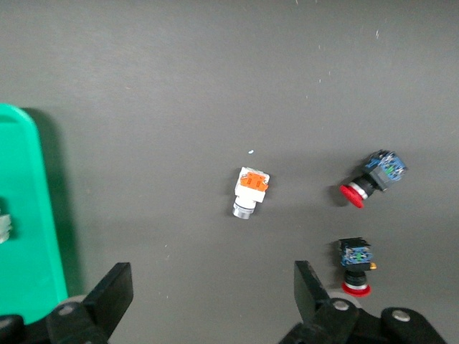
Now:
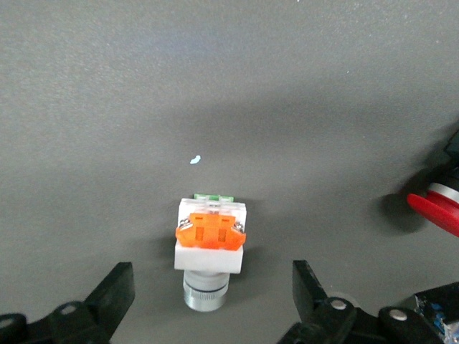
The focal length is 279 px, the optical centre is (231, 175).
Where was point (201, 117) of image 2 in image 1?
[258, 134]
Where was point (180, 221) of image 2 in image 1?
[242, 175]
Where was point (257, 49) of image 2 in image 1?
[287, 111]
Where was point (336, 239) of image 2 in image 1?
[306, 202]
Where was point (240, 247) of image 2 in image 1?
[264, 190]
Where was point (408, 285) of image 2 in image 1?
[337, 234]
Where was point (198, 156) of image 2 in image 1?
[252, 150]
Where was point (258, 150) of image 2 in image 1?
[279, 153]
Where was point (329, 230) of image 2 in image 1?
[303, 197]
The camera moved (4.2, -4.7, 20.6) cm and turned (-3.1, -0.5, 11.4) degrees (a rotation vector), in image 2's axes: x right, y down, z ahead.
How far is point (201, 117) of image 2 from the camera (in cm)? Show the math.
Same point in image 1: (258, 134)
Lens distortion: small
Corrected for the turn = (258, 134) rotated by (3.1, 0.5, -11.4) degrees = (250, 114)
Shift in x = 250 − 201 = 49 px
Pixels from centre = 250 − 231 = 19 px
Depth = (focal length × move right − pixels from centre × move ahead) ÷ shift = (279 × 4.2 − 19 × 20.6) ÷ 49 = (1171.8 − 391.4) ÷ 49 = 780.4 ÷ 49 = 15.9 cm
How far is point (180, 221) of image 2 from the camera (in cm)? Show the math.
Same point in image 1: (242, 175)
Lens distortion: small
Corrected for the turn = (242, 175) rotated by (3.1, 0.5, -11.4) degrees = (243, 158)
Shift in x = 243 − 180 = 63 px
Pixels from centre = 243 − 231 = 12 px
Depth = (focal length × move right − pixels from centre × move ahead) ÷ shift = (279 × 4.2 − 12 × 20.6) ÷ 63 = (1171.8 − 247.2) ÷ 63 = 924.6 ÷ 63 = 14.7 cm
